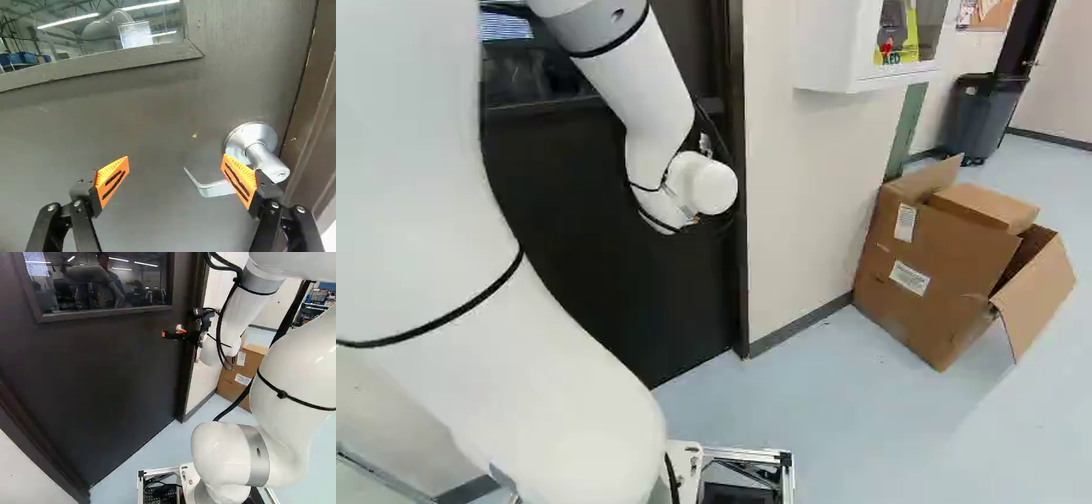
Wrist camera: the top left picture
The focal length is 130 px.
camera-to-silver door handle at (270,163) distance	16 centimetres
camera-to-point (185,49) distance	15 centimetres
depth to point (172,118)	21 centimetres
depth of point (215,80)	18 centimetres
point (171,205) observed depth	30 centimetres
est. distance point (172,118) to the silver door handle at (270,163)	15 centimetres
